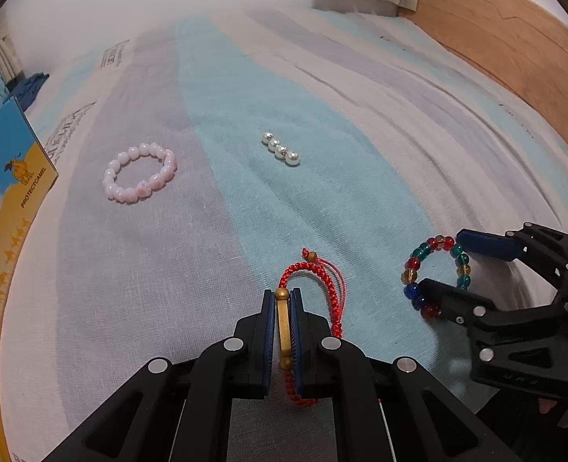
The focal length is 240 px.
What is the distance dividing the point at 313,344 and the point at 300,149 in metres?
0.160

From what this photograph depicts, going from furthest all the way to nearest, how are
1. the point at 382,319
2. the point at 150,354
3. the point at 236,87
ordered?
the point at 236,87
the point at 382,319
the point at 150,354

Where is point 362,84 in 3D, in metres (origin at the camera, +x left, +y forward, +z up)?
(-0.118, 0.304, 0.220)

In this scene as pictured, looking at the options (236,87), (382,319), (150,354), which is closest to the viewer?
(150,354)

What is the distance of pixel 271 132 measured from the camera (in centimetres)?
21.0

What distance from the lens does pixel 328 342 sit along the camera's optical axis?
0.077m

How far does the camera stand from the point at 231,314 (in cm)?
12.2

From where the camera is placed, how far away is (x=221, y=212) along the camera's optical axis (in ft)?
0.516

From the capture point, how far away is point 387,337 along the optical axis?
0.389 ft

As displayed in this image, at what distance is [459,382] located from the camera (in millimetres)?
99

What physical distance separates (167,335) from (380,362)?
4.16 inches

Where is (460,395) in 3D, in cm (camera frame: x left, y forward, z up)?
(-11.2, 9.4, -10.1)

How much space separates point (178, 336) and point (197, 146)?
15.8 centimetres

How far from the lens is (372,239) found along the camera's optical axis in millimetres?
154

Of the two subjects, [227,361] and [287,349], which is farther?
[287,349]

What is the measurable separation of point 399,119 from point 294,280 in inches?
9.17

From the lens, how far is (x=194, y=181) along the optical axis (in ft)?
0.565

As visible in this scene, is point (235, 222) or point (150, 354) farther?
point (235, 222)

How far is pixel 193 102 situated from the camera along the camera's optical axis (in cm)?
25.7

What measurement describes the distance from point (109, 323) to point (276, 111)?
0.785ft

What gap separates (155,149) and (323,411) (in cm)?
23.0

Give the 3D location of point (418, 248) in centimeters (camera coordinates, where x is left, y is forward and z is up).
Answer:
(-9.3, 14.8, -1.1)

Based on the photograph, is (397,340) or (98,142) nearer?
(397,340)
